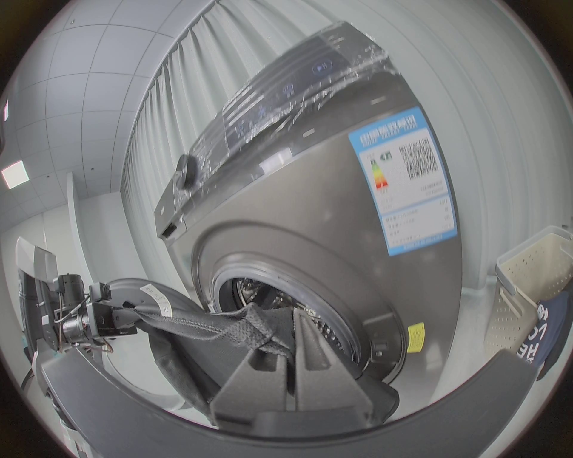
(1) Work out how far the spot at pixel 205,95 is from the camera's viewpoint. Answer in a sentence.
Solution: Looking through the camera, the spot at pixel 205,95 is about 791 mm away.
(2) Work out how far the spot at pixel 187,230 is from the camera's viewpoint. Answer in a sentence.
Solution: Looking through the camera, the spot at pixel 187,230 is about 285 mm away.
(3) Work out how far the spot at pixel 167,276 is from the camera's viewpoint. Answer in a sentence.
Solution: Looking through the camera, the spot at pixel 167,276 is about 1943 mm away.
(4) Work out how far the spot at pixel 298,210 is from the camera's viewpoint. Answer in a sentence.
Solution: Looking through the camera, the spot at pixel 298,210 is about 160 mm away.
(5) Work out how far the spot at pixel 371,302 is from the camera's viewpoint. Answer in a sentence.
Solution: Looking through the camera, the spot at pixel 371,302 is about 153 mm away.
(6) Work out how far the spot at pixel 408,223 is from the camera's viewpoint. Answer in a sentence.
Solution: Looking through the camera, the spot at pixel 408,223 is about 113 mm away.
